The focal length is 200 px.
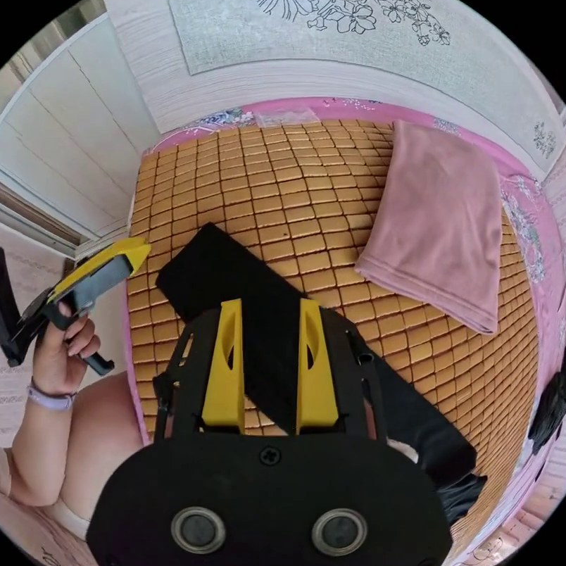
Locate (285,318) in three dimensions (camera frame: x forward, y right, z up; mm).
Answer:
(211, 3, -38)

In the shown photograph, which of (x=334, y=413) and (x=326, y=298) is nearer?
(x=334, y=413)

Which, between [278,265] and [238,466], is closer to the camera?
[238,466]

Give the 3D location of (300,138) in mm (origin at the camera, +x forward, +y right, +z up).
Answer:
(293, 33, 251)

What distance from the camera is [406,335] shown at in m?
0.21

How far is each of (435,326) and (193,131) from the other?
0.52m

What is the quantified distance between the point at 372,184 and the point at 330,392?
30.4 centimetres

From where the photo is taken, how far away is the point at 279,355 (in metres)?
0.20

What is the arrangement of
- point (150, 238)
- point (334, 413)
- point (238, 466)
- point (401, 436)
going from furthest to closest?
point (150, 238)
point (401, 436)
point (334, 413)
point (238, 466)

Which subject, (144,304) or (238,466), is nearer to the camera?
(238,466)

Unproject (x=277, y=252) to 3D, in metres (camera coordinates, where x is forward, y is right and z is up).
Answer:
(0.234, -0.007, 0.037)

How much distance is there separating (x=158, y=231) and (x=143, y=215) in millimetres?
52

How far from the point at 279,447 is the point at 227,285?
194 millimetres

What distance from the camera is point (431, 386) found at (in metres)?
0.19

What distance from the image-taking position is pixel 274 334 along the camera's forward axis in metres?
0.21

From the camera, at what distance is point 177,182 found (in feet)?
0.87

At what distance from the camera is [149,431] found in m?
0.17

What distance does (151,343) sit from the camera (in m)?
0.20

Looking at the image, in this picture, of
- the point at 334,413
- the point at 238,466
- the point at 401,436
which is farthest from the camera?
the point at 401,436

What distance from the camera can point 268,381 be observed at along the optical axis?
0.19 meters

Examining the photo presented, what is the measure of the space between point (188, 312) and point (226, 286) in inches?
2.19

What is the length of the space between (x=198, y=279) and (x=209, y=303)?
0.04 metres

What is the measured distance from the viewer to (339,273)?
229mm
